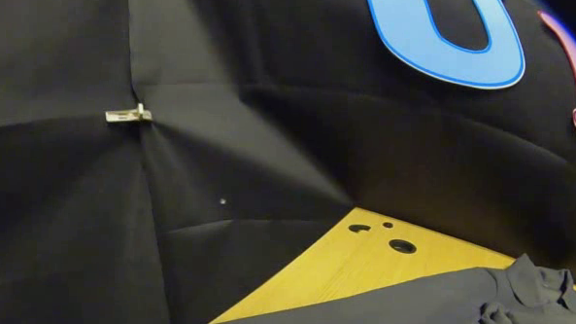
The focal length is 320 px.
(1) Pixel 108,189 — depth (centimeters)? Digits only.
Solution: 53.5
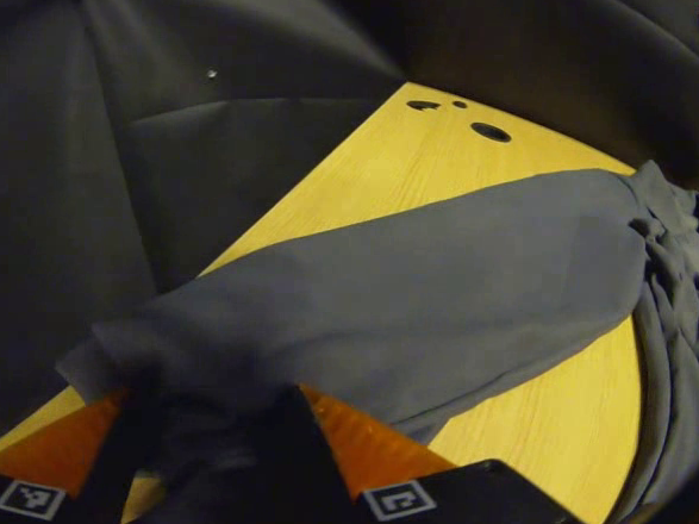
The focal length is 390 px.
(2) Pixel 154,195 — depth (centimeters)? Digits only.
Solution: 50.6
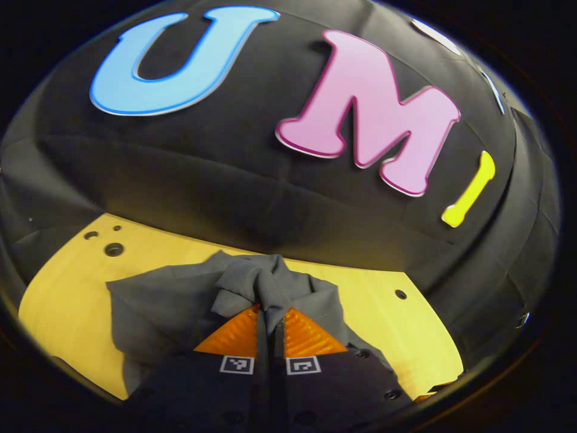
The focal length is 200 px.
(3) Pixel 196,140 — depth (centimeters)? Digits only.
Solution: 26.7
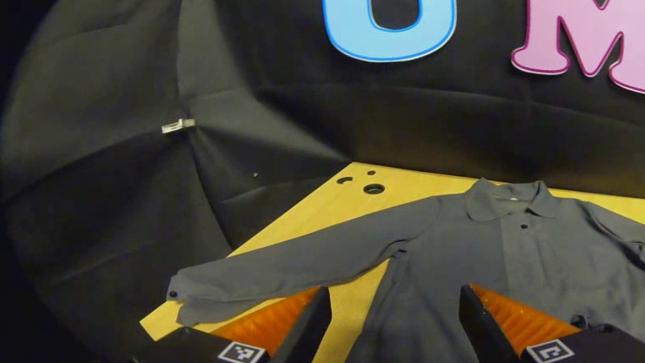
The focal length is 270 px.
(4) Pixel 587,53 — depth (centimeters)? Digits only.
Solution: 24.5
